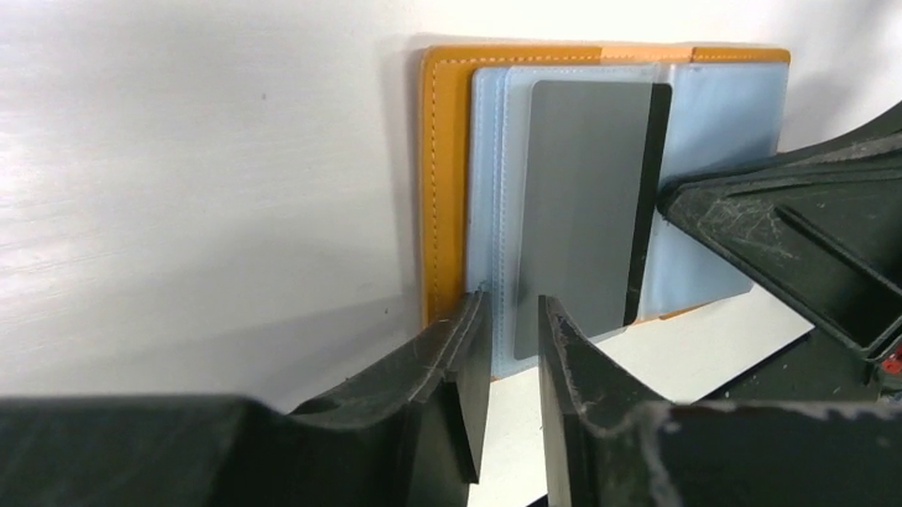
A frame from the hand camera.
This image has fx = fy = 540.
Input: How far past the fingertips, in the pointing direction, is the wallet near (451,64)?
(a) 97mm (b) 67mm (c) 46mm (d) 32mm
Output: d
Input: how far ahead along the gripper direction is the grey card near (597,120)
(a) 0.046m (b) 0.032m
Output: a
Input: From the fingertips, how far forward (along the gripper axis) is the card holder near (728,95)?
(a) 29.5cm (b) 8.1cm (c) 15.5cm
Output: b
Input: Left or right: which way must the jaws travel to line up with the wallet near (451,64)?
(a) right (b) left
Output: b
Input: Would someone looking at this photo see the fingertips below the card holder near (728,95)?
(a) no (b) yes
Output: b
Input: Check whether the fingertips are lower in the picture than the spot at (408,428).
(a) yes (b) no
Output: b
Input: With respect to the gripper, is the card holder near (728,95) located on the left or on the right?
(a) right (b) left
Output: a
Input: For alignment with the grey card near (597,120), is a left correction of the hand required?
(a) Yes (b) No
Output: b
